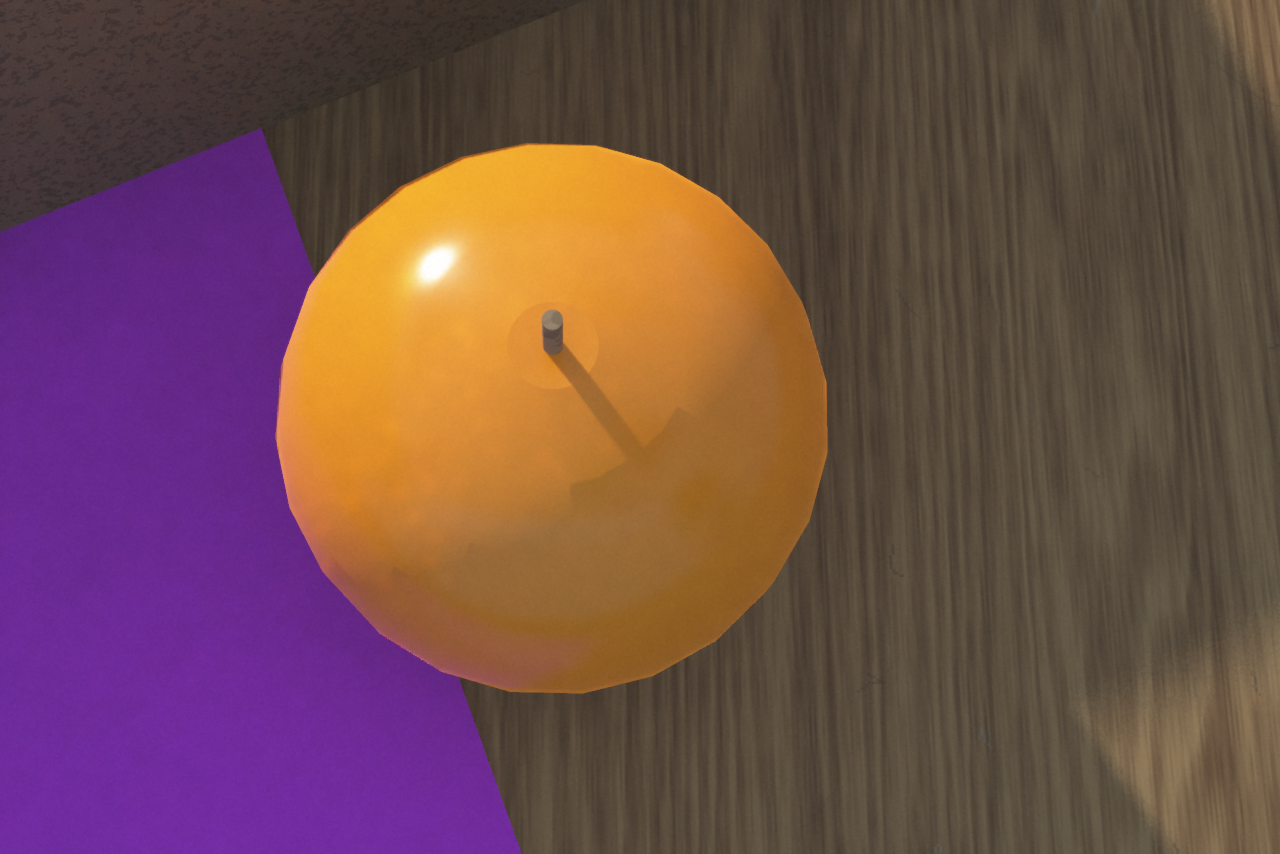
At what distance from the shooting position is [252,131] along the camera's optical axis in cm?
28.2

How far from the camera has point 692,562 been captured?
0.206m

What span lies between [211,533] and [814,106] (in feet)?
0.416

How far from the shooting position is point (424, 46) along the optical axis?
0.281m

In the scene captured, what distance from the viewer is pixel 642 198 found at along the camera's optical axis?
8.35 inches

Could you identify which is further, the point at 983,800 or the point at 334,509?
the point at 983,800

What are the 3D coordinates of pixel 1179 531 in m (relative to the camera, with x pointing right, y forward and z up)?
(0.090, 0.272, -0.017)

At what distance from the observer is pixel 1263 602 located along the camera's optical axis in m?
0.270

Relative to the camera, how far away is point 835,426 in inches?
10.79

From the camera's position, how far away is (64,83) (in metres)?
0.243

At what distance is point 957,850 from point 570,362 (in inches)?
4.40

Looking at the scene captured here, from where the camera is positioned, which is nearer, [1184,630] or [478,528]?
[478,528]

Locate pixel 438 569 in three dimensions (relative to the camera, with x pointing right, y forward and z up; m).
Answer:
(-0.025, 0.204, -0.018)

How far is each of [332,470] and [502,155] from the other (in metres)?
0.049

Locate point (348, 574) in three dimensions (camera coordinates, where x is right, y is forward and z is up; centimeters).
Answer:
(-3.8, 21.4, -1.9)

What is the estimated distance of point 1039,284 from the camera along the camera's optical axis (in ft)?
0.925

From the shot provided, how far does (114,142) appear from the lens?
26.5 cm

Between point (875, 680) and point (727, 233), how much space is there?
0.086 m

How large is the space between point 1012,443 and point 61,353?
0.160 m
